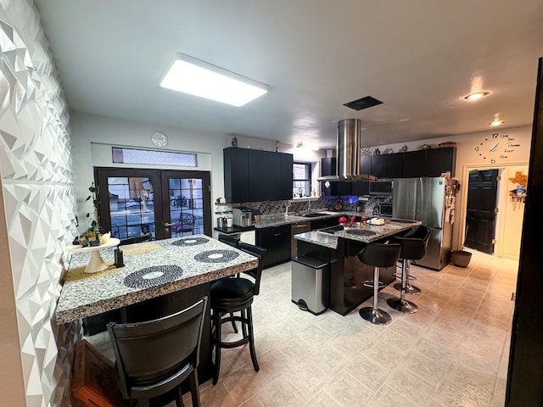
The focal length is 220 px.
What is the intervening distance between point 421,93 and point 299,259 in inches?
93.9

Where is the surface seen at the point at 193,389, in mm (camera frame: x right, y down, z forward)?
(-477, 1144, 1339)

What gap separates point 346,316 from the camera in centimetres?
271

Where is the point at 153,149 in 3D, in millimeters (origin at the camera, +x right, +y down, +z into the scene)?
(-1917, -879, 3555)

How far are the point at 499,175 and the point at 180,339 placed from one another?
6.47 meters

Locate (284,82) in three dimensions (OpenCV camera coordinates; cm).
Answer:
(13, -116, 209)

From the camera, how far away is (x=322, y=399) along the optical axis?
1.66m

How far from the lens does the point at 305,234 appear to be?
312cm

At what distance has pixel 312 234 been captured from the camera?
10.2 ft

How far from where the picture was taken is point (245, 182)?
4371 millimetres

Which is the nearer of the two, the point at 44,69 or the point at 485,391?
the point at 44,69

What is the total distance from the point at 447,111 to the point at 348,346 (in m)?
3.27

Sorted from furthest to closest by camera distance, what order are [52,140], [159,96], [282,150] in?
[282,150], [159,96], [52,140]

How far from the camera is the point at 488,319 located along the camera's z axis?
8.59 feet

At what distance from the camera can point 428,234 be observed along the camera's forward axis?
10.1 feet

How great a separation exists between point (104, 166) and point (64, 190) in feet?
4.88

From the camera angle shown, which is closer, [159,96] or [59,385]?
[59,385]

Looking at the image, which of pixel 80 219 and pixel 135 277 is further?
pixel 80 219

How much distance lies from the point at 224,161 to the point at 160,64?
2555 mm

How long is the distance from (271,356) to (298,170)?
4.70m

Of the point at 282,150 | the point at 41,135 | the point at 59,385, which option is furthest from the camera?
the point at 282,150

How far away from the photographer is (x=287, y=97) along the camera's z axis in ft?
8.11

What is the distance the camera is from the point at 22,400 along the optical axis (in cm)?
72
